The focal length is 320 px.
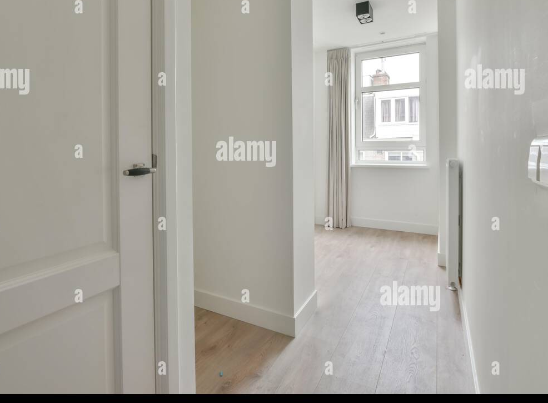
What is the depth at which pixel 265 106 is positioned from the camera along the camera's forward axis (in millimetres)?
2127

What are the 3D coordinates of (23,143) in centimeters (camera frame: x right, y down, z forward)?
(-58, -13, 69)

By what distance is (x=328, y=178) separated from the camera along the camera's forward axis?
5.30 metres

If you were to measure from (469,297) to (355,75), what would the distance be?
13.3ft

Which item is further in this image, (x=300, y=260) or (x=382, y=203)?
(x=382, y=203)

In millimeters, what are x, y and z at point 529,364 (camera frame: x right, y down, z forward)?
(532, 339, 759)

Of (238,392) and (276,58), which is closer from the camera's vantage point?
(238,392)

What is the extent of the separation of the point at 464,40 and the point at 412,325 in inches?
74.2

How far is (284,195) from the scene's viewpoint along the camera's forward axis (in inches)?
83.5

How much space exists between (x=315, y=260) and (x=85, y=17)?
3153mm

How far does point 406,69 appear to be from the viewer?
4875 mm

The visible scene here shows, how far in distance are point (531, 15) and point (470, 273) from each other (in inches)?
66.6

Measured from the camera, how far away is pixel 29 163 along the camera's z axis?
706 mm

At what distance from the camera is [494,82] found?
109cm

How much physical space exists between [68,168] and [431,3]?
3990 millimetres

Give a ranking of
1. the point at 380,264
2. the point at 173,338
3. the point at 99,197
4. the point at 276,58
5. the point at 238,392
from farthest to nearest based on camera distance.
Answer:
the point at 380,264 → the point at 276,58 → the point at 238,392 → the point at 173,338 → the point at 99,197

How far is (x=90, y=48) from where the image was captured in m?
0.82

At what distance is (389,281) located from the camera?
10.1ft

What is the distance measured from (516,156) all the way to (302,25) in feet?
5.71

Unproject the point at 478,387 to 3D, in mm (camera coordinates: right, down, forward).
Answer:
(896, 818, 1591)

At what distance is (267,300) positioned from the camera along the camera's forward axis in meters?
2.23

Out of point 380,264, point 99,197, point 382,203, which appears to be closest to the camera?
point 99,197
